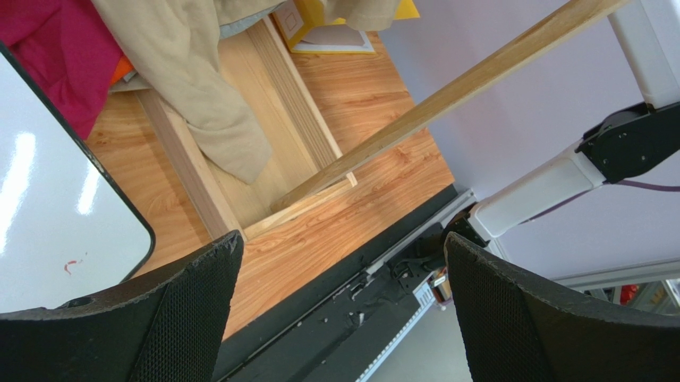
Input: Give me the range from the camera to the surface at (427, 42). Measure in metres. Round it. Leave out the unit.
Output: 0.84
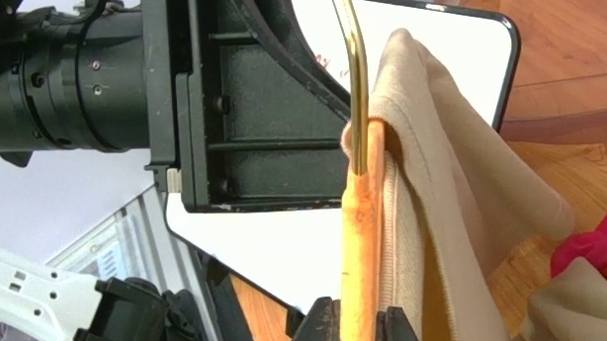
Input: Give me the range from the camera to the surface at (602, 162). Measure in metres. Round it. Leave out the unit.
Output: 0.57
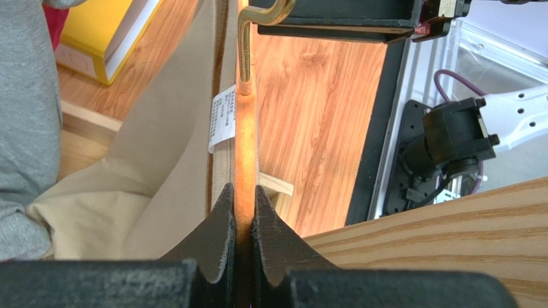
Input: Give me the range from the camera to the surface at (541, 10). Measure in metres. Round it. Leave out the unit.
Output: 0.66
